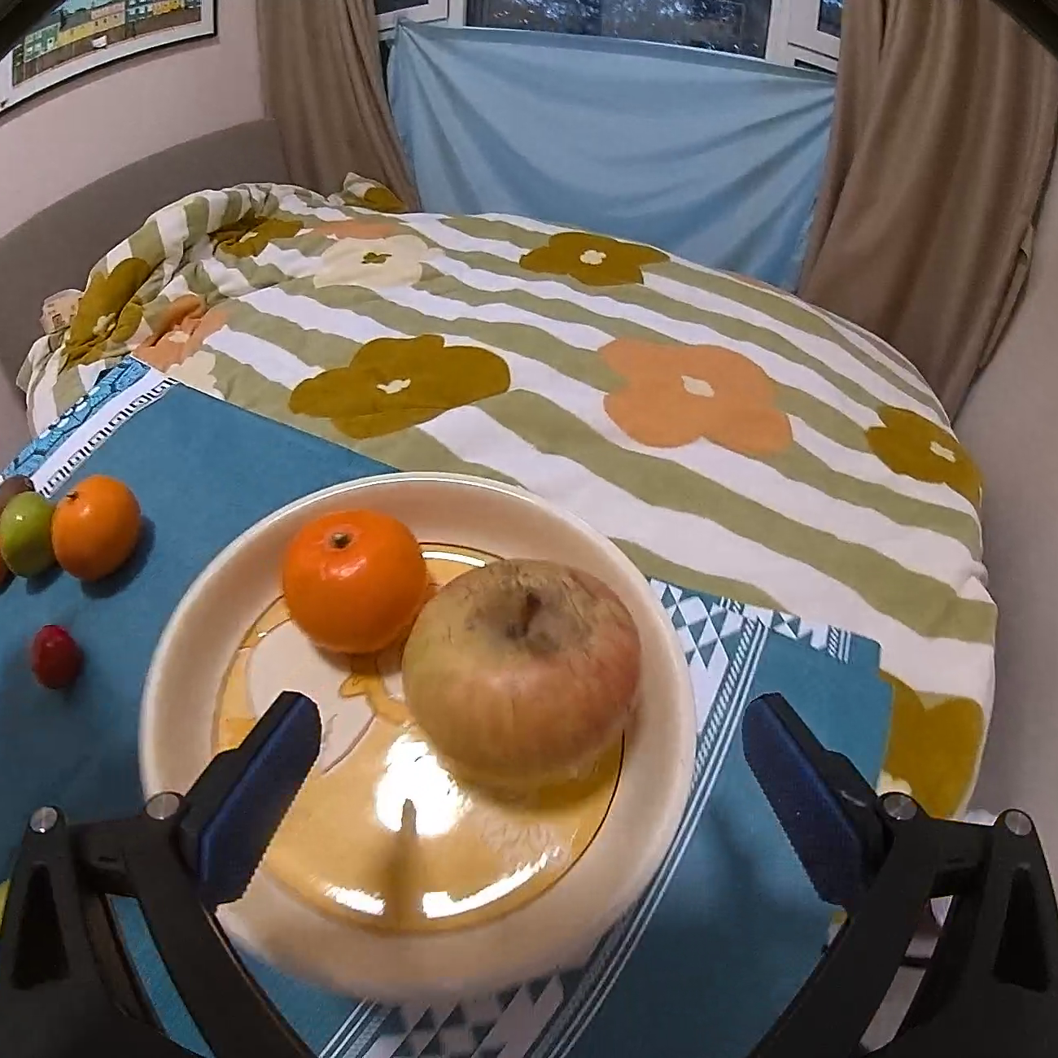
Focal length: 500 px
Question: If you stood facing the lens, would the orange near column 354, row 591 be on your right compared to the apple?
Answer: yes

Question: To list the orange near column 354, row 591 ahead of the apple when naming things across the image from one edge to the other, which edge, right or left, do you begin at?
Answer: left

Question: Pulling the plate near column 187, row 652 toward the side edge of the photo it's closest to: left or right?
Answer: left

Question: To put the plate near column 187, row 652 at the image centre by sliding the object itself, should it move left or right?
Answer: right

